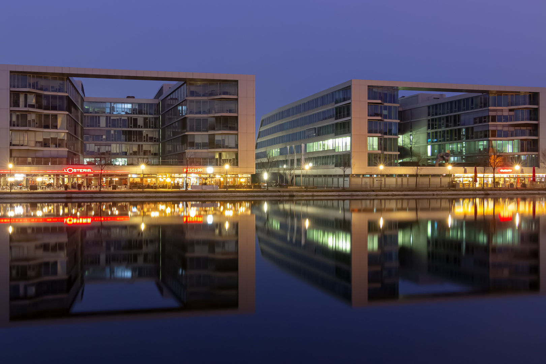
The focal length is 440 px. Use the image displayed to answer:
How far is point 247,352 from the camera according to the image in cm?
734

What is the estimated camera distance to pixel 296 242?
1919 cm

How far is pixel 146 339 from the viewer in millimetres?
7879

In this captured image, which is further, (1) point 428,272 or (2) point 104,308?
(1) point 428,272

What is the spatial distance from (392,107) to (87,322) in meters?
75.7

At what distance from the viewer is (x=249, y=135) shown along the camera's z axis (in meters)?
72.8

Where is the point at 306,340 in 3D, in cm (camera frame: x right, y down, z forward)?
(60, 282, 788)

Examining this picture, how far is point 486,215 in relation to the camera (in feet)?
103

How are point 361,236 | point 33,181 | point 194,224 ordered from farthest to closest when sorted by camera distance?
1. point 33,181
2. point 194,224
3. point 361,236

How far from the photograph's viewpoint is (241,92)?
237ft

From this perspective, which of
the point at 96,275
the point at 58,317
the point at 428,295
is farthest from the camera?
the point at 96,275

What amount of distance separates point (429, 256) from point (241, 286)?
7453 millimetres

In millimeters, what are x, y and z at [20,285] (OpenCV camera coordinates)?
(-6491, 2651, 11352)

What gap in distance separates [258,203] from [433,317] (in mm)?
37628

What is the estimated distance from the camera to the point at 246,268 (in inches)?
536

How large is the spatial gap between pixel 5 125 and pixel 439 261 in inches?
2758

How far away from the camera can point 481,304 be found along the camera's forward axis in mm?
9938

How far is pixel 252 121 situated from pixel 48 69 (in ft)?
106

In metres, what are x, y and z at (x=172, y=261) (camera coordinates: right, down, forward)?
(-3.25, 2.59, 14.35)

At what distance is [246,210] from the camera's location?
35.9m

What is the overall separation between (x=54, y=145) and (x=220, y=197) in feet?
110

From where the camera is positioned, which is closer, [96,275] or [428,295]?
[428,295]
